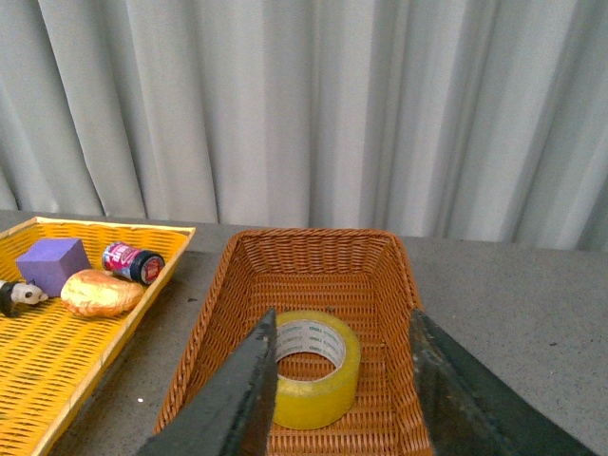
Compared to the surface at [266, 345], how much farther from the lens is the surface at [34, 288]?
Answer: That's about 15.7 inches.
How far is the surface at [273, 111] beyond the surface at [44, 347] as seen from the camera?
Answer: That's about 5.5 inches.
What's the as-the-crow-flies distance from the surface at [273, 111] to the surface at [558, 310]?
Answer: The distance is about 19.5 inches.
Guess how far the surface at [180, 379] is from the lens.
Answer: It's about 13.0 inches away.
